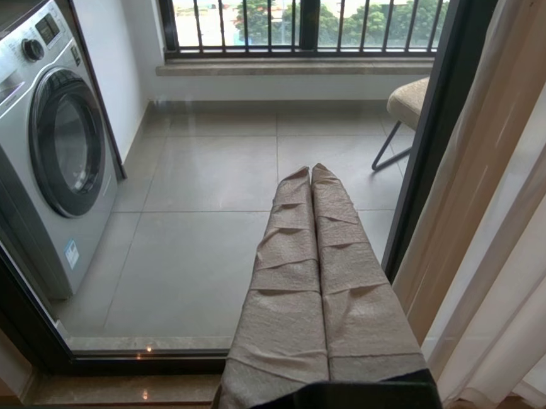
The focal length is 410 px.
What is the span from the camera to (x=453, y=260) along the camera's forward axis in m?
0.620

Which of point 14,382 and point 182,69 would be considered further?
point 182,69

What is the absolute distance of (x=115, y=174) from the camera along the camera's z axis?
178.0 centimetres

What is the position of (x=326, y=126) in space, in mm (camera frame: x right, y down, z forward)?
(290, -418, 2173)

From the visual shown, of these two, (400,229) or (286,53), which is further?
(286,53)

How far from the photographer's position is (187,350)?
1.285 meters

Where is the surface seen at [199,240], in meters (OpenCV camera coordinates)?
(-0.293, 0.149, 1.617)

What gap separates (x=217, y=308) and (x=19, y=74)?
3.033 feet

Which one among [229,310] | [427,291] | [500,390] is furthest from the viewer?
[229,310]

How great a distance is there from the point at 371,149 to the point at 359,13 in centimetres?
71.7

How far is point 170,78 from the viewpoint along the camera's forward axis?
2163 mm

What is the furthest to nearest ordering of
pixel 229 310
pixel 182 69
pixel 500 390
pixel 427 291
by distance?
1. pixel 182 69
2. pixel 229 310
3. pixel 500 390
4. pixel 427 291

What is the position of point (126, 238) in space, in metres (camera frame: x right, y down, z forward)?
(-0.586, 0.139, 1.624)

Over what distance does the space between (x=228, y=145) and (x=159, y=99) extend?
1.729ft

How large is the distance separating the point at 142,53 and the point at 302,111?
899 millimetres

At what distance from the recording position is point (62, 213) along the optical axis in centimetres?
125.0

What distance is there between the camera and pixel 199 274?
4.937 feet

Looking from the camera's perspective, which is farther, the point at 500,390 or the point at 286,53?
the point at 286,53

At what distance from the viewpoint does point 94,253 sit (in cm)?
152.0

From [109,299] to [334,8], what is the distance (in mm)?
1733

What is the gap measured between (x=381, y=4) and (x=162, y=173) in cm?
139.7

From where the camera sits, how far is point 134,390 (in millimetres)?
1190

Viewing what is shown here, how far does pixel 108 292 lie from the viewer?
4.752 feet
